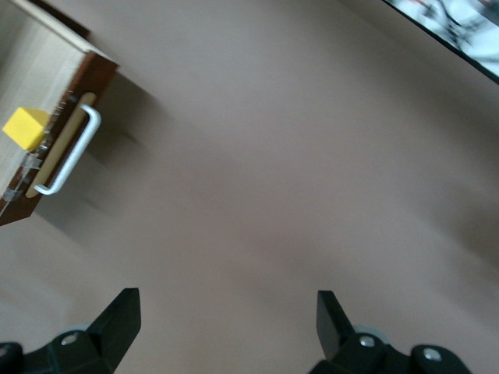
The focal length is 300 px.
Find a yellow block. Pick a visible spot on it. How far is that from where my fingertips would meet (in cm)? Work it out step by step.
Where the fingertips would meet: pixel (231, 298), depth ≈ 16.4 cm
Yellow block: pixel (25, 128), depth ≈ 46.0 cm
Ahead = object depth - fingertip depth = 46.0 - 16.4 = 29.6 cm
Right of the fingertips ≈ -33.7 cm
Down from the fingertips ≈ -15.1 cm
Straight-line distance = √(ahead² + right² + down²) = √(29.6² + (-33.7)² + (-15.1)²) = 47.3 cm
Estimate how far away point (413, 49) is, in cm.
54.6
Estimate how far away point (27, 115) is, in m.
0.458
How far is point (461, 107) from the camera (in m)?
0.548
